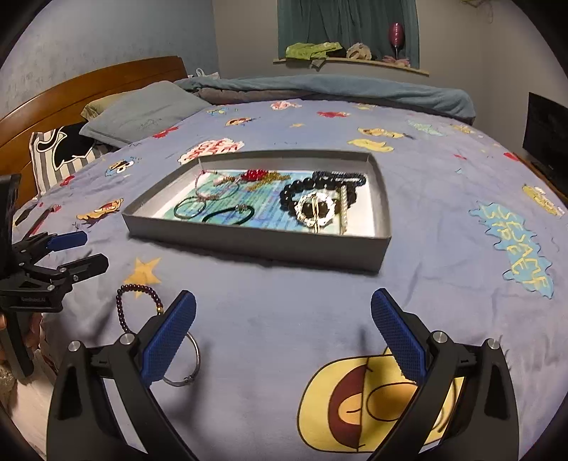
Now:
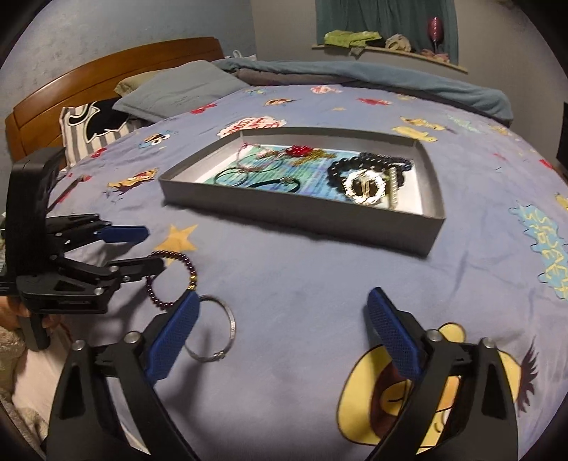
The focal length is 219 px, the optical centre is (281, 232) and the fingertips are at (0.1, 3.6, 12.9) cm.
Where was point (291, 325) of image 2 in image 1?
[249, 349]
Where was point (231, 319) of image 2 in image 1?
[196, 346]
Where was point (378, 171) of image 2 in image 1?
[330, 190]
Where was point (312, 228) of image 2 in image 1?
[265, 255]
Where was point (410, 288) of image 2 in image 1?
[359, 307]
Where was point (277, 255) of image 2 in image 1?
[233, 284]
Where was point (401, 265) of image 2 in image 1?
[351, 285]
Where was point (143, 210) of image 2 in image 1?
[111, 244]
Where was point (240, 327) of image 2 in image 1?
[204, 354]
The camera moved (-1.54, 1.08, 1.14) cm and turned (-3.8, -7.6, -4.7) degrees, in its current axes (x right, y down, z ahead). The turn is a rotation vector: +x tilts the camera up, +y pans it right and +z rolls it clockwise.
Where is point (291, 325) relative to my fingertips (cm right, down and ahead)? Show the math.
Same point in image 1: (249, 349)
Lens distortion: too large to triangulate
Depth ≈ 12.3 cm
Right of the camera ≈ 0.6 cm
Down from the camera ≈ 5.6 cm
From the fingertips = (right, down, depth) − fingertips = (0.6, 5.6, 12.3) − (0.1, 3.6, 12.9) = (0.5, 2.0, -0.6) cm
Between the fingers? maybe
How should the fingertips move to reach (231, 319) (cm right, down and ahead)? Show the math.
Same point in image 1: (196, 346)
Lens distortion: too large to triangulate
Depth ≈ 13.5 cm
Right of the camera ≈ -3.3 cm
Down from the camera ≈ 5.7 cm
From the fingertips = (right, down, depth) − fingertips = (-3.3, 5.7, 13.5) − (0.1, 3.6, 12.9) = (-3.4, 2.1, 0.6) cm
Between the fingers? no
